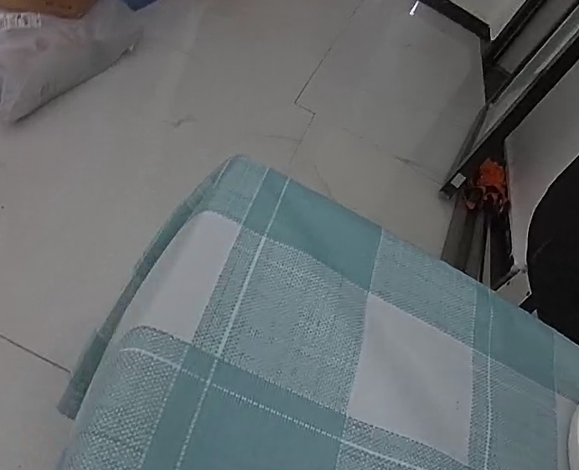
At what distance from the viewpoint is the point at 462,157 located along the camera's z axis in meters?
1.185

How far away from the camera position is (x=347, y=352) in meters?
0.235

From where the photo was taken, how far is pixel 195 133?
0.961 m

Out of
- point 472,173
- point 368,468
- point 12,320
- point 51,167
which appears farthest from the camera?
point 472,173

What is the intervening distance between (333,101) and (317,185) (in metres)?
0.335

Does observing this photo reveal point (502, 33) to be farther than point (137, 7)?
Yes

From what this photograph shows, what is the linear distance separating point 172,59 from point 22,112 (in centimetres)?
39.6

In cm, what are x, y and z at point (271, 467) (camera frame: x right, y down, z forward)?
(-0.7, 8.9, 18.4)

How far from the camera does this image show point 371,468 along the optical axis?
0.659 ft

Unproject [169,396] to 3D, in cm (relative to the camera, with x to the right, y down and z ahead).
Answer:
(-4.6, 6.0, 18.6)

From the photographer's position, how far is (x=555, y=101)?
1183 mm

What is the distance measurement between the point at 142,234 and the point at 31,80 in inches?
13.56

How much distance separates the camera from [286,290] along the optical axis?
0.800 ft

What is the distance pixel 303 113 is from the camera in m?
1.143

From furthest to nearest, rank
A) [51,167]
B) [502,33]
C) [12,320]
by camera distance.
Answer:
1. [502,33]
2. [51,167]
3. [12,320]

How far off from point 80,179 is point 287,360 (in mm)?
679

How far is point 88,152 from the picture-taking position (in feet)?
2.722

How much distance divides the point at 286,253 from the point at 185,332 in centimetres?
7.3

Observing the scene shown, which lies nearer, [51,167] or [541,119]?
[51,167]

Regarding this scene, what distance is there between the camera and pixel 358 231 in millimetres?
293

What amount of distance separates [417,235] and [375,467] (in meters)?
0.850

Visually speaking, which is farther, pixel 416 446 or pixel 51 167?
pixel 51 167

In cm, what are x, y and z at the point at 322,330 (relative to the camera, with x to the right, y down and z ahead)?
(1.5, 4.4, 23.7)
